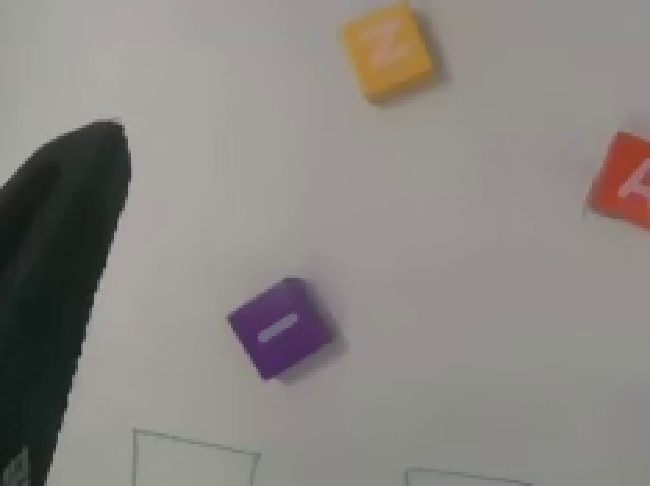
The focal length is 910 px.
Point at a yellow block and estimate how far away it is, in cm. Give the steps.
Location: (384, 40)
Edge pixels: (372, 12), (403, 90)
Apparent size = √((403 − 372)² + (90 − 12)²) = 84 px
True size ≈ 3.3 cm
Distance from the camera = focal length × true size ÷ apparent size = 910 × 3.3 ÷ 84 = 35.8 cm
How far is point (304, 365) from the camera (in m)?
0.359
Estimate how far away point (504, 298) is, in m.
0.352
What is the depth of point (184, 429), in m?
0.361
